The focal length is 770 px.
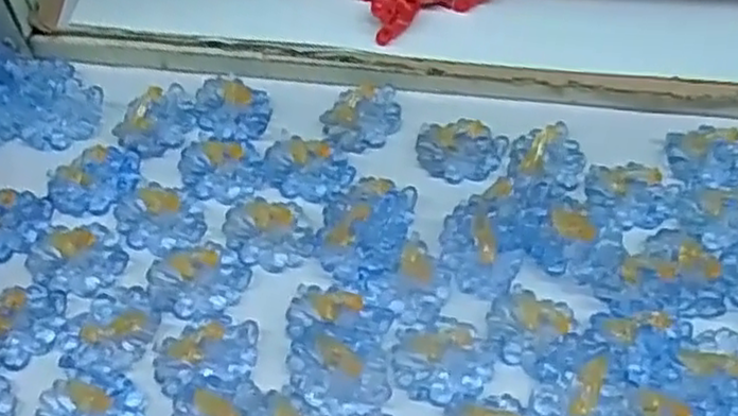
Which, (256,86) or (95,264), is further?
(256,86)

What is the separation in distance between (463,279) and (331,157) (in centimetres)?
7.7

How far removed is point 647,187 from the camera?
0.317 m

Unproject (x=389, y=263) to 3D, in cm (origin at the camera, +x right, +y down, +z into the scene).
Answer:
(0.8, 2.1, 29.7)

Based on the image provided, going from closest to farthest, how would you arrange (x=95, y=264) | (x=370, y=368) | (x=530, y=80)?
(x=370, y=368) → (x=95, y=264) → (x=530, y=80)

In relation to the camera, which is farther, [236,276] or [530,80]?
[530,80]

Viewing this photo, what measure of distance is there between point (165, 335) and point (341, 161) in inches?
3.98

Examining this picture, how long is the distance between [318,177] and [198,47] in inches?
3.34

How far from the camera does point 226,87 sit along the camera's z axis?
340 millimetres

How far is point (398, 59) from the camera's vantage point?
0.342 metres

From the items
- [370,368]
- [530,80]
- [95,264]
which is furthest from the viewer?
[530,80]

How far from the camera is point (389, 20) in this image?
1.107 ft

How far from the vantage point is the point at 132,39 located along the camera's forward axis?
351 mm

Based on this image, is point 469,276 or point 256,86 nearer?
point 469,276

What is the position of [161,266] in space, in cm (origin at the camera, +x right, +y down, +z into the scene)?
(-7.9, 2.3, 29.6)

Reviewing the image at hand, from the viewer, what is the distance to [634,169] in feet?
1.052

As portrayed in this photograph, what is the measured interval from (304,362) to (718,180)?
187mm

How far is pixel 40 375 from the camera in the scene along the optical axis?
27.4cm

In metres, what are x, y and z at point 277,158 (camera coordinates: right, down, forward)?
(-0.039, -0.021, 0.325)

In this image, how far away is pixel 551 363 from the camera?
27.3 cm

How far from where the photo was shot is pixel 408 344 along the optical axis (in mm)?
280

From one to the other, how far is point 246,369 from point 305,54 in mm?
143

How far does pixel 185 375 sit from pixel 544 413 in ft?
0.416
